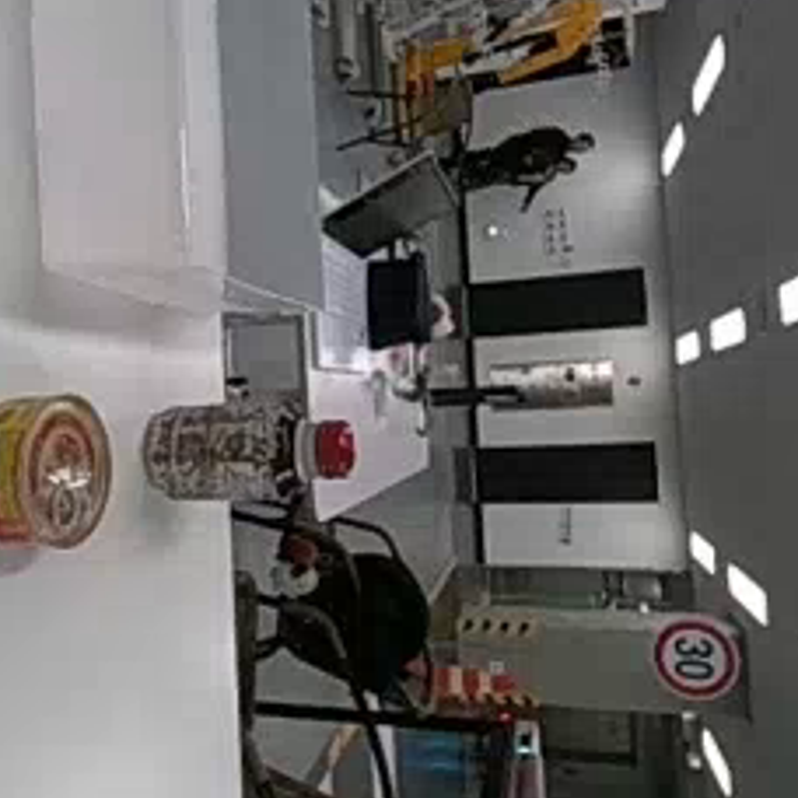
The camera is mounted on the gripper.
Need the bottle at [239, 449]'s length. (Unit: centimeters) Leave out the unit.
14.0

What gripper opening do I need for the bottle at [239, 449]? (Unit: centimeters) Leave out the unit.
6.7

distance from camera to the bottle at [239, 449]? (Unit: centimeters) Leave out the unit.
49.1

